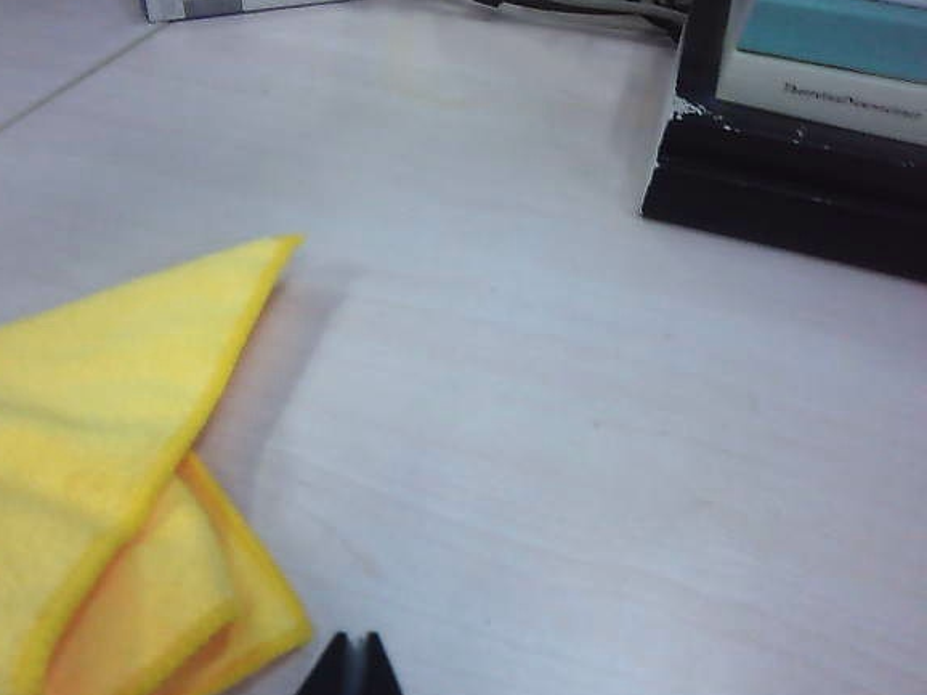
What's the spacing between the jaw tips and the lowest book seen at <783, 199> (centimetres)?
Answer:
31.4cm
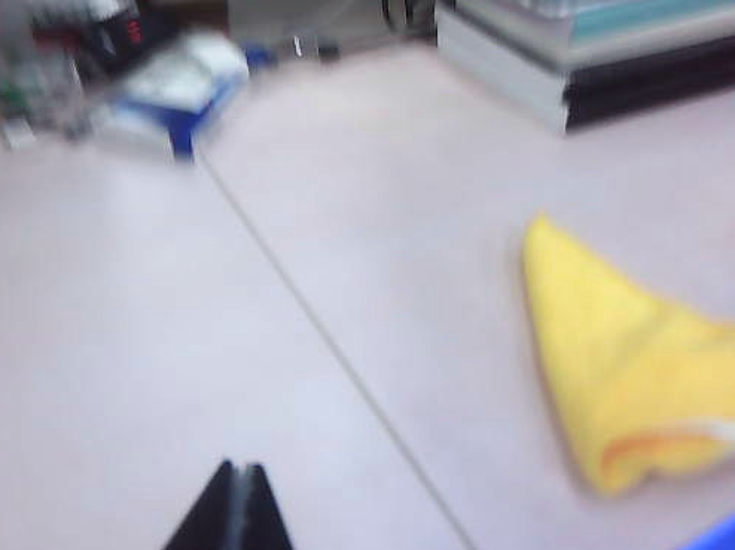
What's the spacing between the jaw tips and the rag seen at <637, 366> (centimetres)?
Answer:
34.4cm
